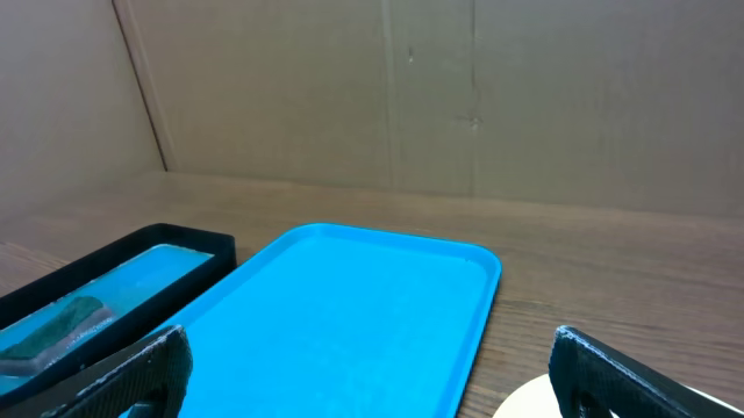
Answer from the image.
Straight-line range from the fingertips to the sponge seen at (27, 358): 16.6 inches.
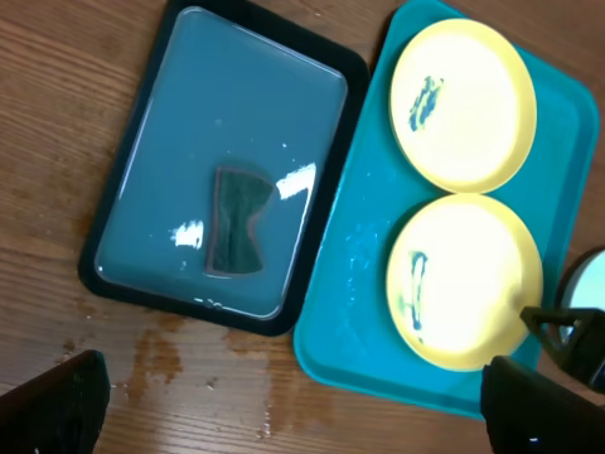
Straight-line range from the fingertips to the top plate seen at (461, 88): 17.2 inches.
